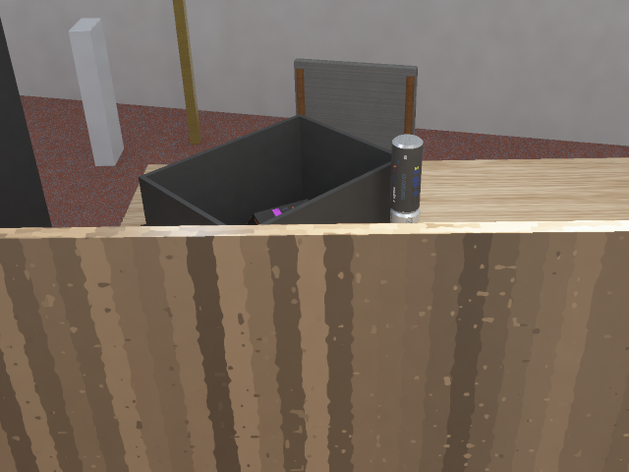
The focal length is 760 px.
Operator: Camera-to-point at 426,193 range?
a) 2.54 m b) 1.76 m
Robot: b
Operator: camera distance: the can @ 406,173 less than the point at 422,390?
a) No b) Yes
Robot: a
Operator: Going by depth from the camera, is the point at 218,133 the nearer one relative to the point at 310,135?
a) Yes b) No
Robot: b
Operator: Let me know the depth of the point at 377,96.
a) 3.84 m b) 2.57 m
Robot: b
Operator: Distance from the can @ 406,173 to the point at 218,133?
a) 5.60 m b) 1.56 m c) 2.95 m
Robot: c
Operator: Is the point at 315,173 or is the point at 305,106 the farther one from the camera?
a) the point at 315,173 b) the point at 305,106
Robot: b
